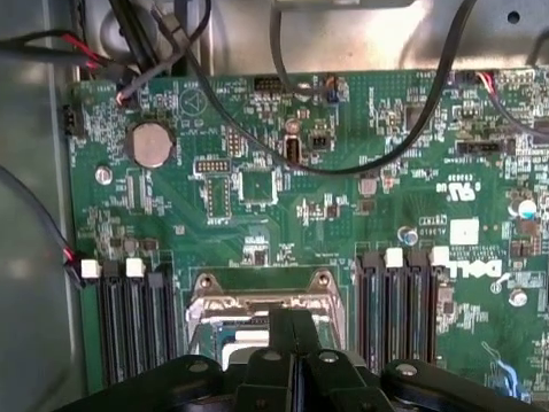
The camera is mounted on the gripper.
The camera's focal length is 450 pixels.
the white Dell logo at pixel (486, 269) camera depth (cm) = 22
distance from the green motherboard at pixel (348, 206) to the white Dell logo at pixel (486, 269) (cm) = 7
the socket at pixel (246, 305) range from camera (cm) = 22
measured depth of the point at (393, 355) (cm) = 22
